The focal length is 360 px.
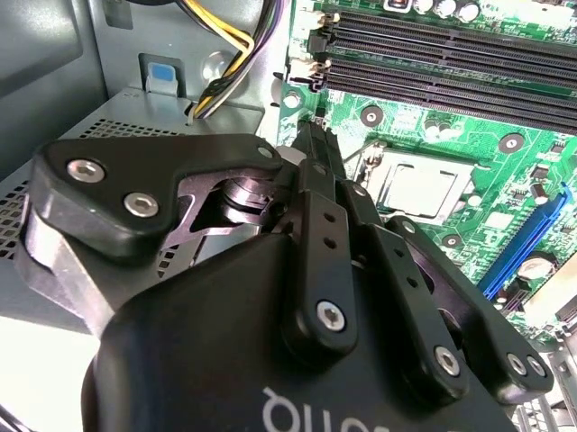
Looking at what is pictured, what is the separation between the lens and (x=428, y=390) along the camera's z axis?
70 millimetres

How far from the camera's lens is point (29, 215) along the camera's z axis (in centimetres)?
7.6

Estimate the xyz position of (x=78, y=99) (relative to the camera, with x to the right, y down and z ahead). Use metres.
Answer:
(-0.119, -0.066, 0.202)

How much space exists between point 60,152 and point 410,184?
0.181m

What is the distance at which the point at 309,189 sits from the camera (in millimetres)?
113

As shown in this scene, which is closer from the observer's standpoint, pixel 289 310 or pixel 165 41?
pixel 289 310

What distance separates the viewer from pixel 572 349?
28.5cm

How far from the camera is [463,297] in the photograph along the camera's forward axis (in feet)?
0.355

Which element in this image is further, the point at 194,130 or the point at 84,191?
the point at 194,130

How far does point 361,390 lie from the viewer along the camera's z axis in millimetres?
67

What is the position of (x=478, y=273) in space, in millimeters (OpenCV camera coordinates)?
(138, 42, 256)

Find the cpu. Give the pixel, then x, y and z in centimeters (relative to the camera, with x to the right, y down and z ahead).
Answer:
(424, 190), at (8.1, -1.4, 21.1)

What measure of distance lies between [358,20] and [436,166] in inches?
3.54

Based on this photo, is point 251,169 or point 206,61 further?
point 206,61

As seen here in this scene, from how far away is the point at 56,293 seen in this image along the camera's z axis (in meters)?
0.084

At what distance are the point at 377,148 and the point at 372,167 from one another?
0.044ft

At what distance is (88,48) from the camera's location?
0.650 ft

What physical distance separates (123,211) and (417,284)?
7.2 centimetres
